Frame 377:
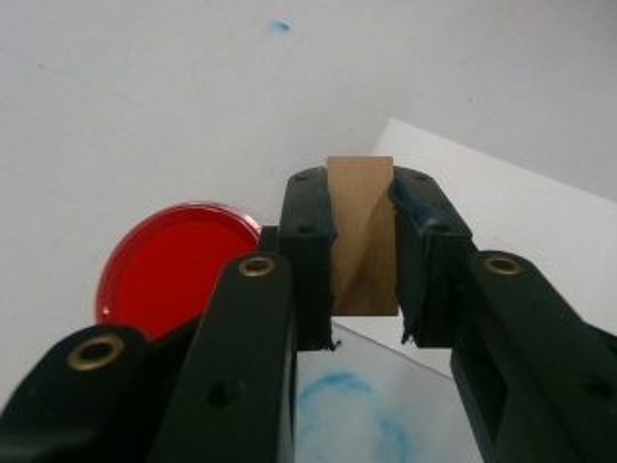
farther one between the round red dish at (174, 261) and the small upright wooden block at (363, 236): The round red dish
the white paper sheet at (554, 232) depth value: 174 mm
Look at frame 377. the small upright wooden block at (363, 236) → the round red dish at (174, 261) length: 107 mm
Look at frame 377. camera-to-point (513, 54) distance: 205 mm
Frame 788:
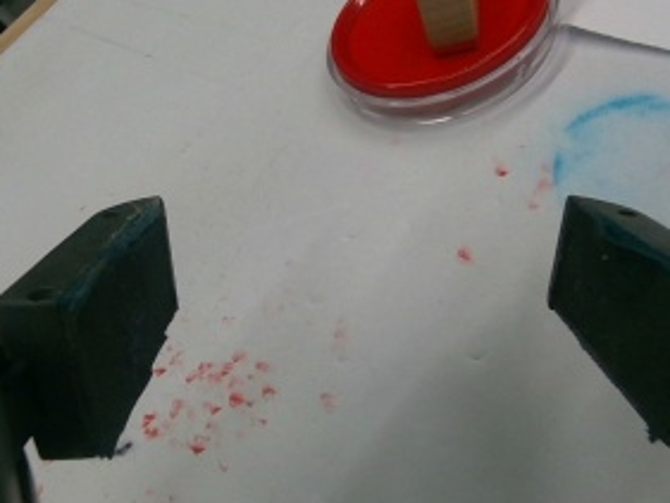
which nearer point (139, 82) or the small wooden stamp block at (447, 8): The small wooden stamp block at (447, 8)
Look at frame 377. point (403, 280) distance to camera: 94 mm
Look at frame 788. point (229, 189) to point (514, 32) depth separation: 34 mm
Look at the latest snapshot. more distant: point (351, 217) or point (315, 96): Point (315, 96)
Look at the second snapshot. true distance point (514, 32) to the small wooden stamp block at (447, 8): 23 mm
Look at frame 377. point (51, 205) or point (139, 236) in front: Point (139, 236)
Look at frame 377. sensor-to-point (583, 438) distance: 44 mm
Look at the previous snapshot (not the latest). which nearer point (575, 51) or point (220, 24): Point (575, 51)
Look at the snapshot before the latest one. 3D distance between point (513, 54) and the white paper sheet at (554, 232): 96 mm
